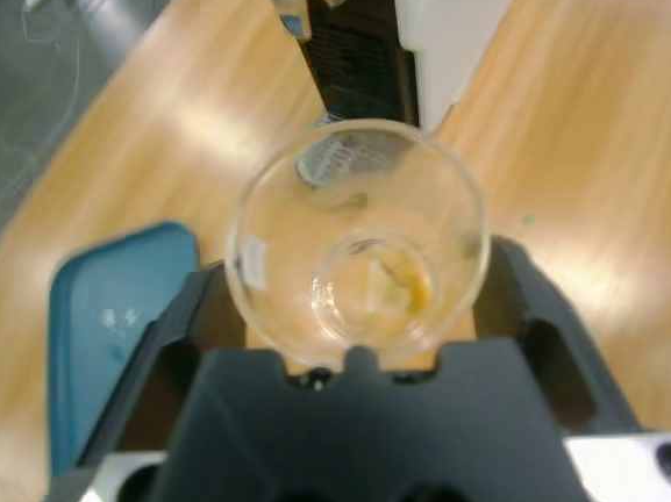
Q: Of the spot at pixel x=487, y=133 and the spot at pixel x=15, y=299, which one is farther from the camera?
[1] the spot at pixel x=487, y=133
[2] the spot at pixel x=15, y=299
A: [2] the spot at pixel x=15, y=299
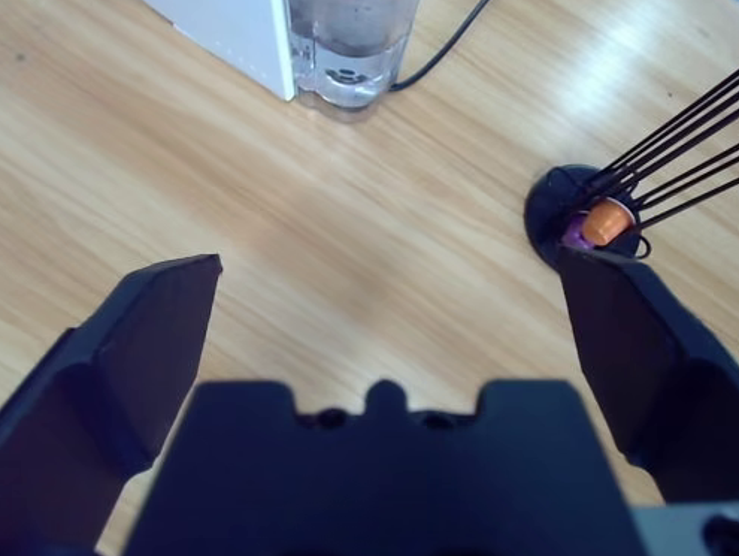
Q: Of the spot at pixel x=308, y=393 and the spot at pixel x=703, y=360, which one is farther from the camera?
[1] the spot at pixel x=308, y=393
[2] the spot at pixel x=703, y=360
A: [1] the spot at pixel x=308, y=393
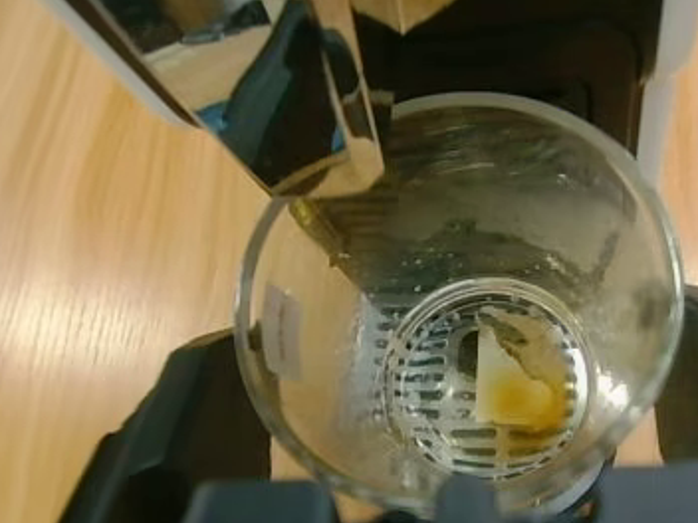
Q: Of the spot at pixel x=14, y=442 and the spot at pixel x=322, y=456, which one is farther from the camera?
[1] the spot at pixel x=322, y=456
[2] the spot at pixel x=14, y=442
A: [2] the spot at pixel x=14, y=442
